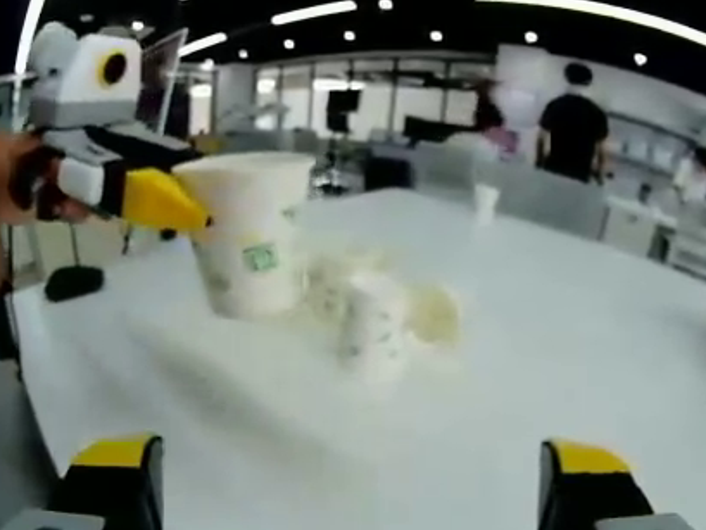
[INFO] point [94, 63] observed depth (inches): 7.1
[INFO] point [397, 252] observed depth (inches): 27.0
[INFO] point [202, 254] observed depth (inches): 7.9
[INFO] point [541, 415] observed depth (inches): 11.8
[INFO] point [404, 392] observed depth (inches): 12.9
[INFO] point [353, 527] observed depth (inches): 7.6
